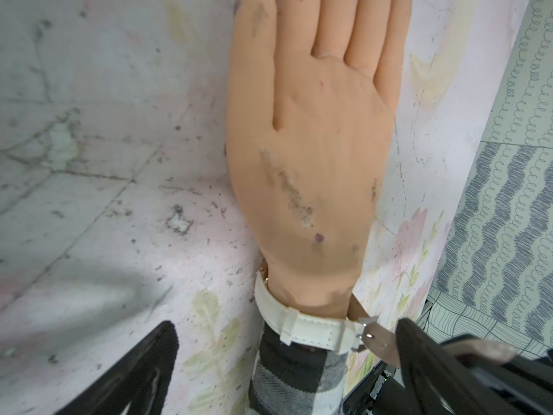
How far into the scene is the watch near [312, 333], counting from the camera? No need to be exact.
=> 118 mm
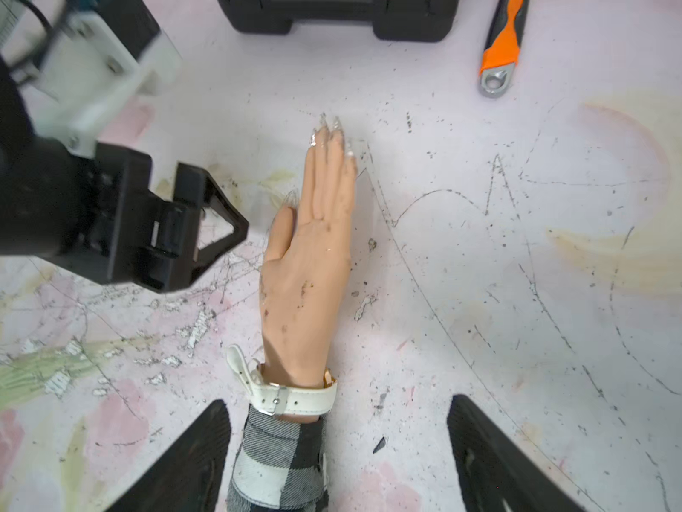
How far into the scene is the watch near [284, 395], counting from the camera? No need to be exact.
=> 179 mm
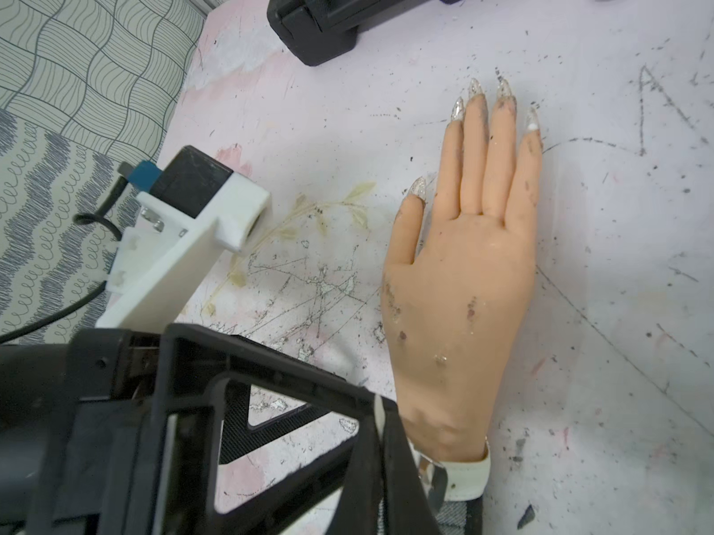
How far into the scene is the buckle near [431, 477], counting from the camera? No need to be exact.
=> 129 mm
